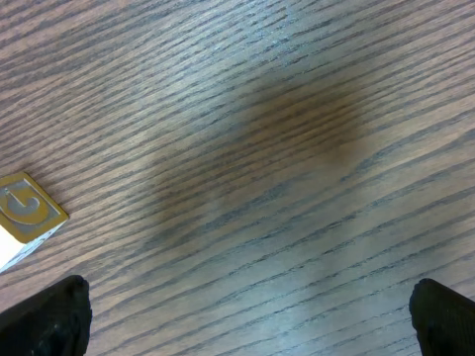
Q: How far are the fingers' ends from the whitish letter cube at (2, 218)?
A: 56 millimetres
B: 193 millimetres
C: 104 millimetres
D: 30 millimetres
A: C
